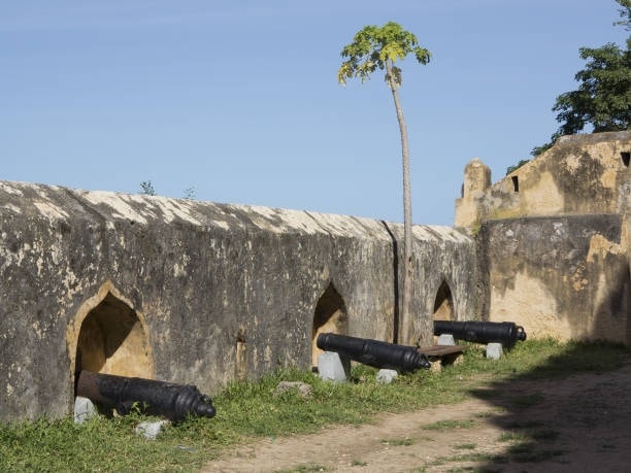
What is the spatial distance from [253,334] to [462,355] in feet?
16.6

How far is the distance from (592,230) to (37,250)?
10740 millimetres

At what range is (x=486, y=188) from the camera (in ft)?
57.8

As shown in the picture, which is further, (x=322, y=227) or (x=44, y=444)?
(x=322, y=227)

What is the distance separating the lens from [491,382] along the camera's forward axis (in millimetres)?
11898

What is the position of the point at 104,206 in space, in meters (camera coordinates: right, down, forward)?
(-2.00, -0.28, 8.42)

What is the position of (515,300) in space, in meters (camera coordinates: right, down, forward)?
(3.62, 1.16, 16.14)

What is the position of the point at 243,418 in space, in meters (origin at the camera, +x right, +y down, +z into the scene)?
(-0.68, 1.74, 8.46)

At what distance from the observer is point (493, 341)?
14.6 metres

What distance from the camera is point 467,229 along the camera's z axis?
17391mm

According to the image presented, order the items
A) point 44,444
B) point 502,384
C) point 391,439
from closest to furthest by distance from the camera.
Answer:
1. point 44,444
2. point 391,439
3. point 502,384

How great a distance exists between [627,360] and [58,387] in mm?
9609

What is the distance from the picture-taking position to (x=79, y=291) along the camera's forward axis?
25.4 feet

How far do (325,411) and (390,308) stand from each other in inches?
200

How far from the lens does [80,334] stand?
8.86 metres

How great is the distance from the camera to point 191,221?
9.35 meters

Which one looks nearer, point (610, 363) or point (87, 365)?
point (87, 365)

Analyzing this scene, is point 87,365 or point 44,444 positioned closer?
point 44,444

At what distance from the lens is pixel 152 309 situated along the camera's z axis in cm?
864

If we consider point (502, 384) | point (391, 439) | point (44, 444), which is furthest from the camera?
point (502, 384)

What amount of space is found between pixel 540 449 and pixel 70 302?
421cm

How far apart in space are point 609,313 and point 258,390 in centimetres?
783

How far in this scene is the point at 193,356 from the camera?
364 inches
